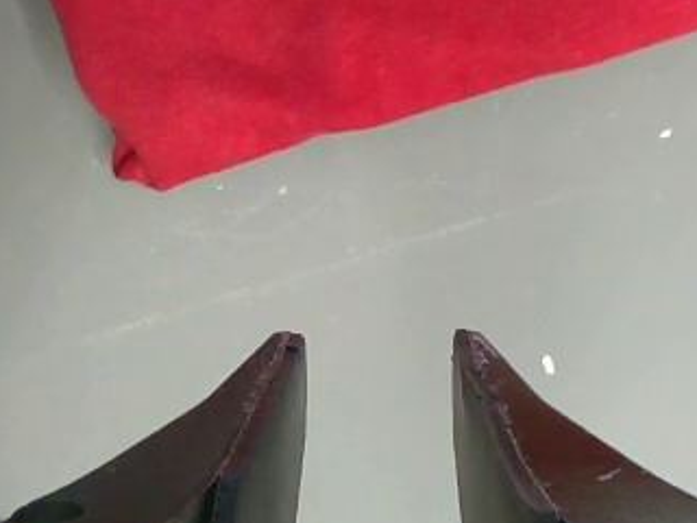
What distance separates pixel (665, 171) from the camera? It's 11.1 inches away.
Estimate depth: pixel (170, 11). The depth is 8.1 inches.
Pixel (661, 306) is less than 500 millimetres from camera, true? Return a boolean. True
